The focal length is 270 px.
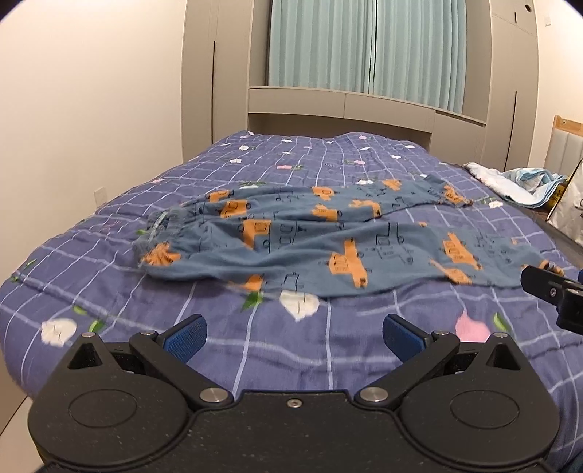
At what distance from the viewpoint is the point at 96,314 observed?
0.701 ft

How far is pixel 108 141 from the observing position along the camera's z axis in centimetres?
113.6

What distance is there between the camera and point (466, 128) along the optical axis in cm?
160.9

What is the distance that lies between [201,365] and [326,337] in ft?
0.338

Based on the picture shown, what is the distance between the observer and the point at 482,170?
3.535 feet

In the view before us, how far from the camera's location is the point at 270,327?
22.3 cm

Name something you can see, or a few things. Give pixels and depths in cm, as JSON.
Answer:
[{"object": "purple checked quilt", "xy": [328, 349], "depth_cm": 20.8}]

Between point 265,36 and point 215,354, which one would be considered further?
point 265,36

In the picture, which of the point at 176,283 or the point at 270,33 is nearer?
the point at 176,283

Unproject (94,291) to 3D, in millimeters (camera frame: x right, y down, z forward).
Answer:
(-221, 44, 239)

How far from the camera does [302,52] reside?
187.0 cm

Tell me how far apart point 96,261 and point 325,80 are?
229.8 centimetres

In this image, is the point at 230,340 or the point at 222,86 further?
the point at 222,86

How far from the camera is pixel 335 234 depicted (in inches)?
14.24

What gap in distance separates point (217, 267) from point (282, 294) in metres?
0.070

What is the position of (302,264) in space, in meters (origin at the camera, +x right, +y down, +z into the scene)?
(0.009, 0.015, 0.324)

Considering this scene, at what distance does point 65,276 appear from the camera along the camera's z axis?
0.814ft

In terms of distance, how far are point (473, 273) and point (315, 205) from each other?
0.943ft
